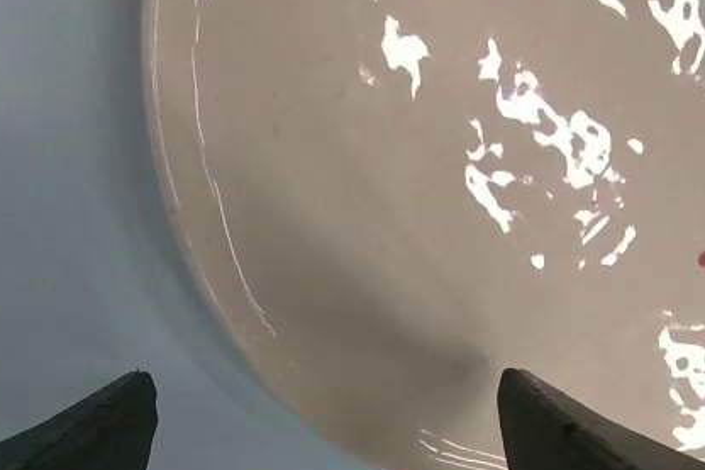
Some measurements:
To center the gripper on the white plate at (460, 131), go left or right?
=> Right.
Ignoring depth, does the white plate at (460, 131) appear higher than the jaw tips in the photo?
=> Yes.
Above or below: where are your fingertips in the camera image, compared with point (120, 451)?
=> Above.
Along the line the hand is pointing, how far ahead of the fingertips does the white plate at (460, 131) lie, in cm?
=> 3.7 cm.
